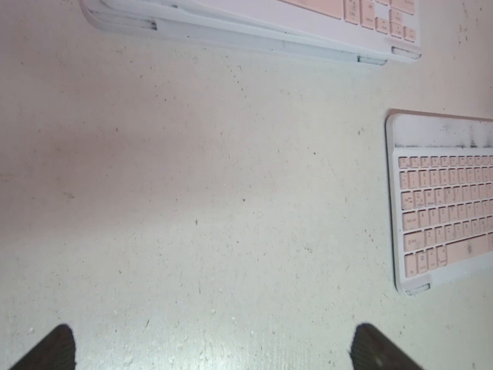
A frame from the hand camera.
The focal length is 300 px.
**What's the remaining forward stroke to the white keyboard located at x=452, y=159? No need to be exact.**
around 9 in

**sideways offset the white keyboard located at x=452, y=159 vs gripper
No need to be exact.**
10 in to the right

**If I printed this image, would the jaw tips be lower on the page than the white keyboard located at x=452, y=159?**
yes

